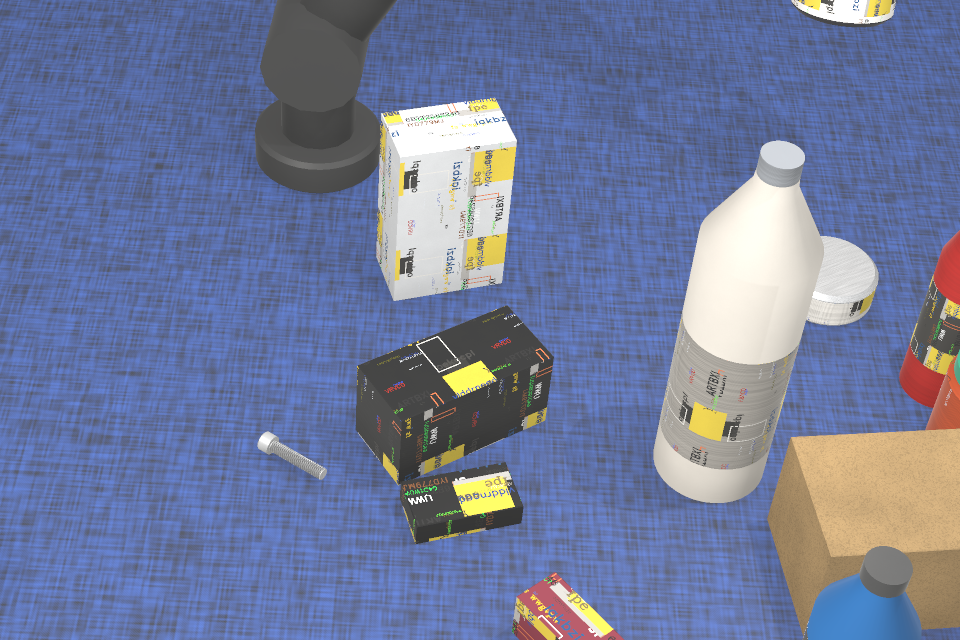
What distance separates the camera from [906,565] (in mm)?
1060

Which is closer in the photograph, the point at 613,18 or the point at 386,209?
the point at 386,209

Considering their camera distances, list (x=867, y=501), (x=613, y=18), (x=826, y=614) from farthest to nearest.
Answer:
(x=613, y=18) → (x=867, y=501) → (x=826, y=614)

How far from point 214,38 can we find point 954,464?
864 millimetres

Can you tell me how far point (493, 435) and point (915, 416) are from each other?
0.353 meters

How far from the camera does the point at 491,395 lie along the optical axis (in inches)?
51.97

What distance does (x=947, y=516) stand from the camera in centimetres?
121.7

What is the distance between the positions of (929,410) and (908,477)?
19.8cm

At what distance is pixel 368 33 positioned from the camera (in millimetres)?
1484

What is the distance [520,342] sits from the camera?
4.403 ft

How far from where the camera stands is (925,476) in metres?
1.242

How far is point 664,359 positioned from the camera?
1.445m

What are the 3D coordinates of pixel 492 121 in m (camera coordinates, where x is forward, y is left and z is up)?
(1.402, -0.010, 0.161)

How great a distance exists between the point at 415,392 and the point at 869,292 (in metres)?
0.428

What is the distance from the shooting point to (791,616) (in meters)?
1.265

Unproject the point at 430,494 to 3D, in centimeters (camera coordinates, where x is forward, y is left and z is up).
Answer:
(129.6, 3.7, -13.1)

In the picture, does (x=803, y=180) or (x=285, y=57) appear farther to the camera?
(x=803, y=180)
